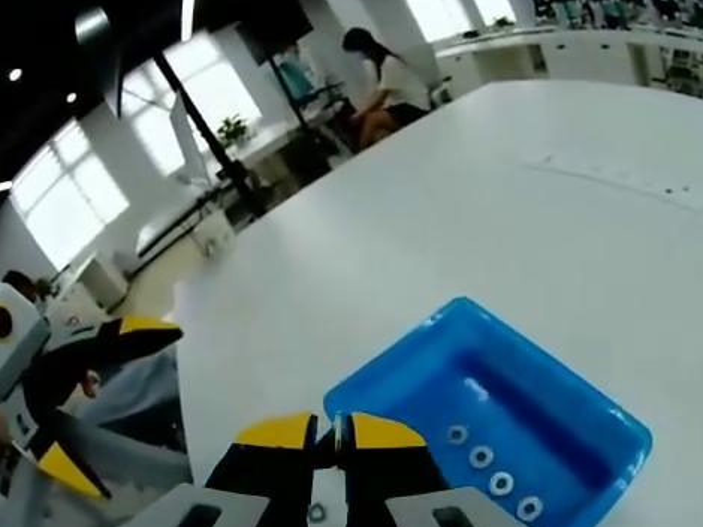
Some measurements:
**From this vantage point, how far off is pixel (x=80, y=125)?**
268.6 cm or so.

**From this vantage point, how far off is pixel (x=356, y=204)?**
53.2 cm or so.

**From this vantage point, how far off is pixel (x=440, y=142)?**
60.6 cm or so.

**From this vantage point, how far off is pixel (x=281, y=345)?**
33.0 cm or so.

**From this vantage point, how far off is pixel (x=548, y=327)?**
21.3 cm or so.

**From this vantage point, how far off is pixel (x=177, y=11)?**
241.1 cm or so.

